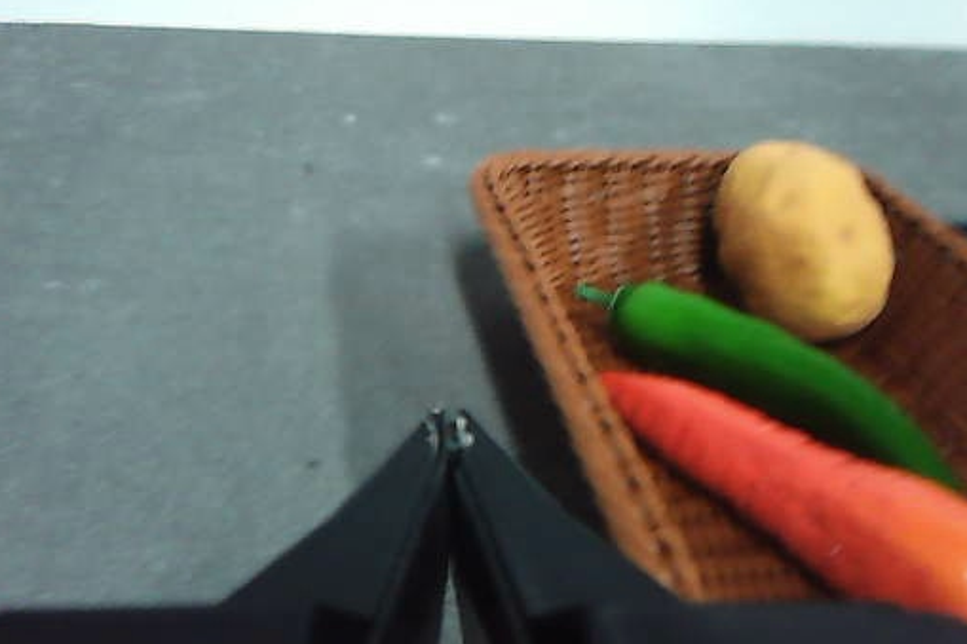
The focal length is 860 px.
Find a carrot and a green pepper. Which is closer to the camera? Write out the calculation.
Carrot: pixel (815, 500), depth ≈ 24.9 cm
Green pepper: pixel (760, 371), depth ≈ 31.1 cm
Comparison: 24.9 < 31.1
Answer: carrot
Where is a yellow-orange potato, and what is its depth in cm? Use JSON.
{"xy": [804, 240], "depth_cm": 34.3}
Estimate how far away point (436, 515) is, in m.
0.105
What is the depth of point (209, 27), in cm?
71.8
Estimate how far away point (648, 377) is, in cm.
31.2
